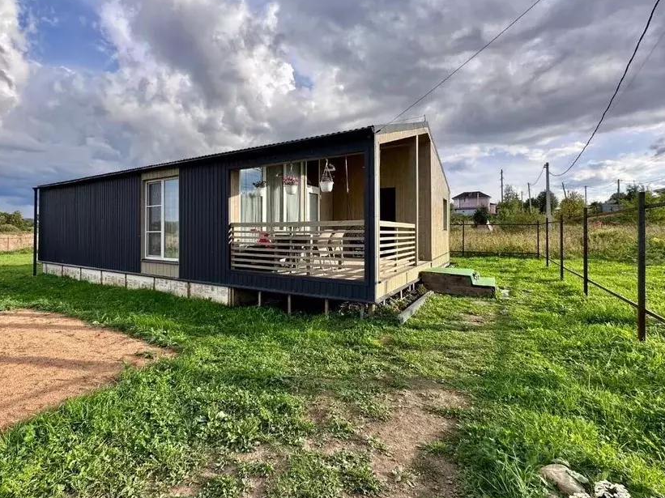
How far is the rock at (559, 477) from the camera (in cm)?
192.7
